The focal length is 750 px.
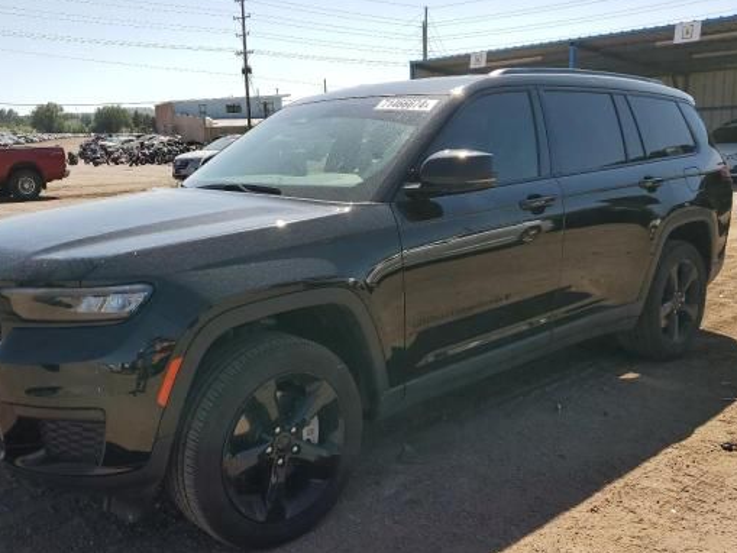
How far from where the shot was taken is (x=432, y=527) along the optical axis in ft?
10.2

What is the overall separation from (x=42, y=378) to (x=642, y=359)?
163 inches

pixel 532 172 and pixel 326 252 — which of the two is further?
pixel 532 172

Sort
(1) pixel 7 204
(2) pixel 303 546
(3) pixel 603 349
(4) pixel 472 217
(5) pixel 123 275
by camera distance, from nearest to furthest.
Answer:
(5) pixel 123 275 < (2) pixel 303 546 < (4) pixel 472 217 < (3) pixel 603 349 < (1) pixel 7 204

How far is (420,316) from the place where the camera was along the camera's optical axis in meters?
3.35

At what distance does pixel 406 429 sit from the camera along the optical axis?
4.14 meters

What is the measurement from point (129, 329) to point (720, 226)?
4542 mm

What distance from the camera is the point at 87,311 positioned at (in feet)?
8.06

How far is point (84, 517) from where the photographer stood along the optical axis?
10.2ft

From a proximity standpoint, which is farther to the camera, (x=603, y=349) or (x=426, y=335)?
(x=603, y=349)

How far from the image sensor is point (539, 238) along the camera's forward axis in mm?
3923

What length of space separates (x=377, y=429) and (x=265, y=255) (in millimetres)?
1687

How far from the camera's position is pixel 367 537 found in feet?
9.90

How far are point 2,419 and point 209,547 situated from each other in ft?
3.17

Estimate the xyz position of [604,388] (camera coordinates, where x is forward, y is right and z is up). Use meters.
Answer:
(4.76, 1.48, -0.71)

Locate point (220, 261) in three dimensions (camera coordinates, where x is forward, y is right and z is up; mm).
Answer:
(2714, -537, 55)

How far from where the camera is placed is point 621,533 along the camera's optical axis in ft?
10.0

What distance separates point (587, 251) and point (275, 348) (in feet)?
7.16

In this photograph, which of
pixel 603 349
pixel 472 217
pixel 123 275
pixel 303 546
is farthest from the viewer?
pixel 603 349

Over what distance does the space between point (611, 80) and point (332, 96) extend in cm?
181

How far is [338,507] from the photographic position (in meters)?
3.26

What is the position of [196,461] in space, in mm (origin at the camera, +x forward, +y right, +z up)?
(2609, -608, -652)

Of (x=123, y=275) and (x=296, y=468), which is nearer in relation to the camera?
(x=123, y=275)
